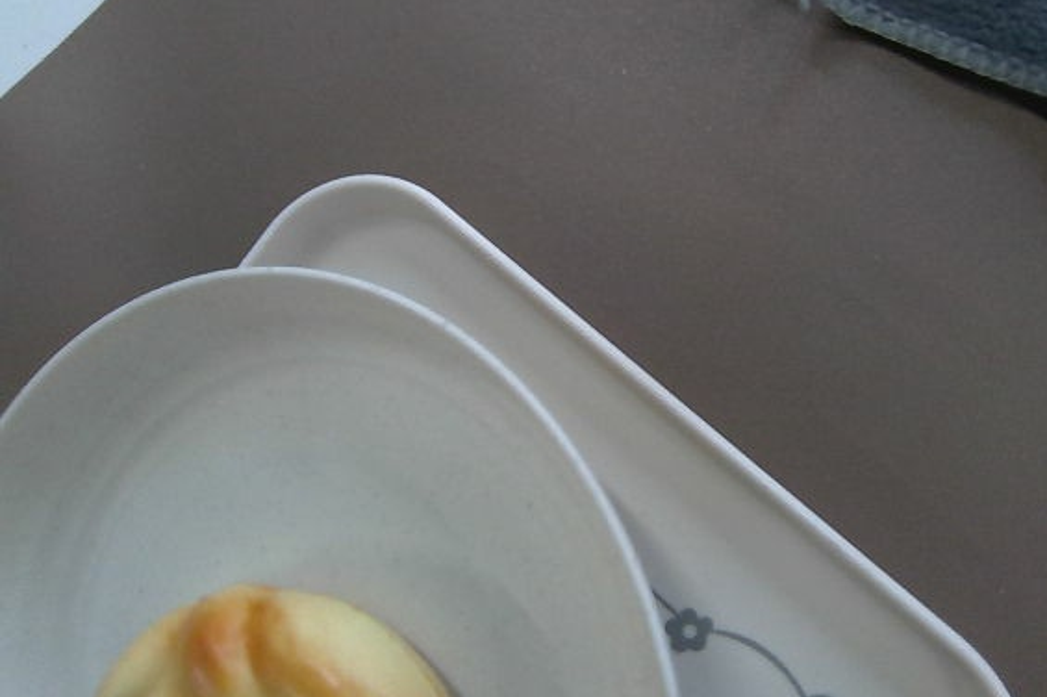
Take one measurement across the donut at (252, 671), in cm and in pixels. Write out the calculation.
Physical size ≈ 7.4 cm
Edges: (112, 670), (432, 670)
Size in pixels = 432 - 112 = 320 px
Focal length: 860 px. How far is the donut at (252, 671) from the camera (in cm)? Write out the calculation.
Depth = focal length * physical size / size in pixels = 860 * 7.4 / 320 = 19.9 cm
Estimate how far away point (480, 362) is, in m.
0.190
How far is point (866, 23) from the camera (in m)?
0.204
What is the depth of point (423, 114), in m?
0.237
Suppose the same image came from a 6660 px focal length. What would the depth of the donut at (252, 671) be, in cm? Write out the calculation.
Depth = focal length * physical size / size in pixels = 6660 * 7.4 / 320 = 154.0 cm
